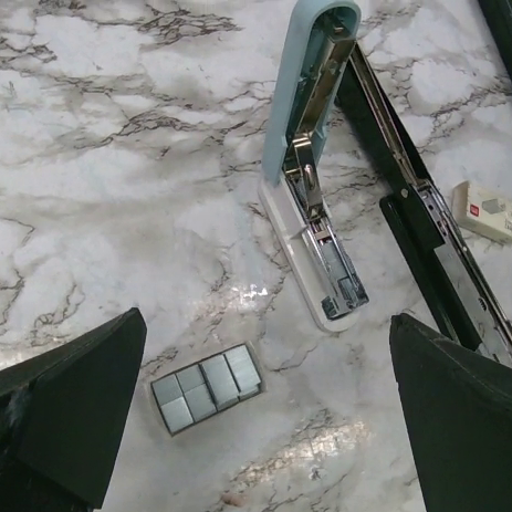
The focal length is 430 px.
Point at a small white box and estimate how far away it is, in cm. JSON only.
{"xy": [483, 212], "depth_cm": 31.6}
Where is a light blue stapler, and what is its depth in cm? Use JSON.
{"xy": [319, 44], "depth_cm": 18.6}
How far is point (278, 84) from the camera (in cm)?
21.0
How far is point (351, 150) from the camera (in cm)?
30.6
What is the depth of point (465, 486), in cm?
9.0
